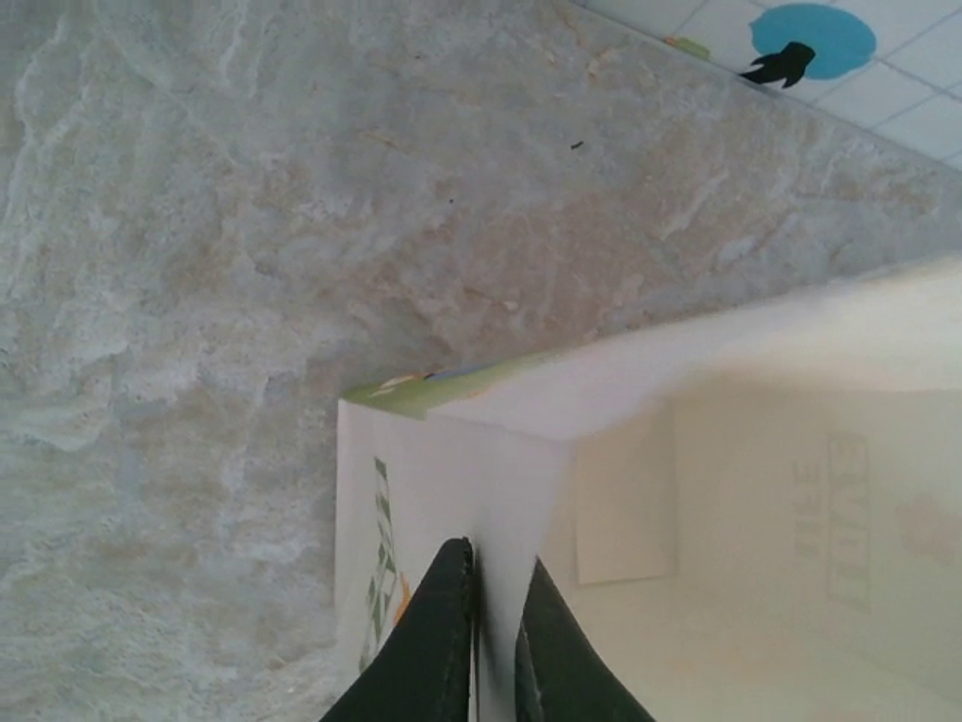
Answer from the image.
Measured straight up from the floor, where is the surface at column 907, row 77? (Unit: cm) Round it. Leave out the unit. 4
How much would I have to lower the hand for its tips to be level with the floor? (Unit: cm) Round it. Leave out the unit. 23
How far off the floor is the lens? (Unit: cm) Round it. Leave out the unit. 33
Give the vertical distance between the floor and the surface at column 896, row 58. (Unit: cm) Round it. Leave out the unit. 4
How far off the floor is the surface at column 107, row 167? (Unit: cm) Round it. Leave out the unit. 0
